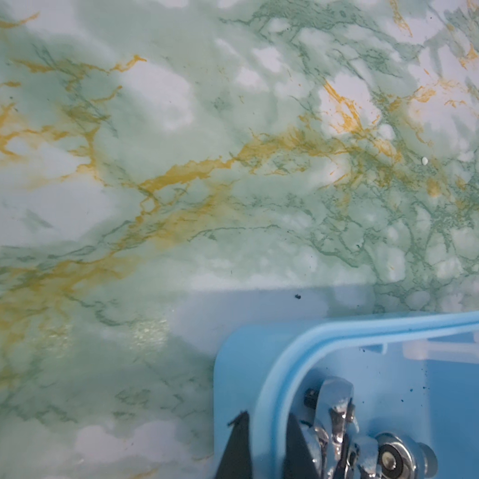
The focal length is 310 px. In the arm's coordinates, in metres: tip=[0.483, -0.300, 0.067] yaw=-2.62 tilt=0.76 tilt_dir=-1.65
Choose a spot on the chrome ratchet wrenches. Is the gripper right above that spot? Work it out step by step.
Chrome ratchet wrenches: at (390, 463)
Where the gripper would land: (214, 392)
Error right in the image ≈ 0.086 m
Error up in the image ≈ -0.039 m
Image right, in the arm's axes = (cos(yaw), sin(yaw)) = (cos(-2.62), sin(-2.62)) = (-0.867, -0.498)
Image up, in the arm's axes = (-sin(yaw), cos(yaw)) = (0.498, -0.867)
Move = error right * image right + error up * image up = 0.086 * (-0.867, -0.498) + (-0.039) * (0.498, -0.867) = (-0.094, -0.009) m
New position = tip + move = (0.483, -0.300) + (-0.094, -0.009) = (0.389, -0.309) m
Length of the move = sqrt((-0.094)^2 + (-0.009)^2) = 0.094 m
Lined up (within 0.02 m)? 0.094 >= 0.02, so no
